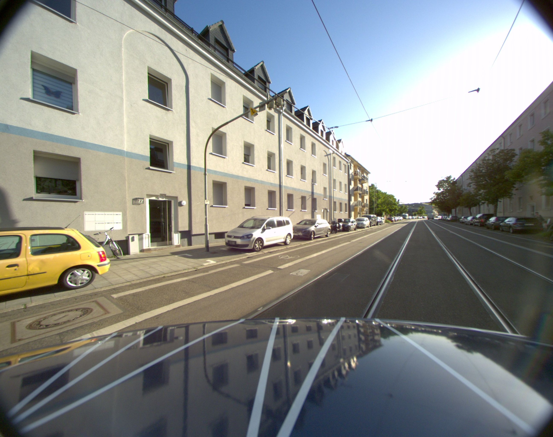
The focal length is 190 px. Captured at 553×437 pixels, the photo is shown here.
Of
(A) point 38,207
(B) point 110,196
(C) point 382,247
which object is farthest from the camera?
(C) point 382,247

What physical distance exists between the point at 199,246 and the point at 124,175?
464cm

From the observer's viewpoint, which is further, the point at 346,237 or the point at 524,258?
the point at 346,237

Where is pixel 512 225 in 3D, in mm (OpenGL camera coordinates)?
(20585, -450, -16988)

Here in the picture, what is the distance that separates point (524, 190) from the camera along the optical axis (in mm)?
23668

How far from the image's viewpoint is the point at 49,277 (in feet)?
13.1

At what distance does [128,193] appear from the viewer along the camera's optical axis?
8.00 m

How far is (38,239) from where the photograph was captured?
408 centimetres

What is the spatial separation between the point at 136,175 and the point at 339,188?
2634cm

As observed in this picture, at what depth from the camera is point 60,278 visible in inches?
163

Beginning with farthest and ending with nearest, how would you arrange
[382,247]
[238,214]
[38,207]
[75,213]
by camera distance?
[238,214], [382,247], [75,213], [38,207]

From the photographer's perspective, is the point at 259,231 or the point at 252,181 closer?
the point at 259,231

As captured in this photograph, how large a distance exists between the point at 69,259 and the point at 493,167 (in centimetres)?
3701

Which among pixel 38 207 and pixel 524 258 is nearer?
pixel 38 207

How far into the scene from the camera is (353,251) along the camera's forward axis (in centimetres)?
958

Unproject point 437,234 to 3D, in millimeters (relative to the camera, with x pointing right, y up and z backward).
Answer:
(14397, -1230, -17491)

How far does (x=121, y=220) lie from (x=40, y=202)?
2154 millimetres

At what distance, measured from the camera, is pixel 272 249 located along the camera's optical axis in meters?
10.4

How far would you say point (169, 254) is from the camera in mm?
8654

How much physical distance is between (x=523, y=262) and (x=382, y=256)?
14.8 feet

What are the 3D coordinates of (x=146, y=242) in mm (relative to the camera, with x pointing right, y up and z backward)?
(-5828, -947, -8633)

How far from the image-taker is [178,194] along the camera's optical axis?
9563 millimetres

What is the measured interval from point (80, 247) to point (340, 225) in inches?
719
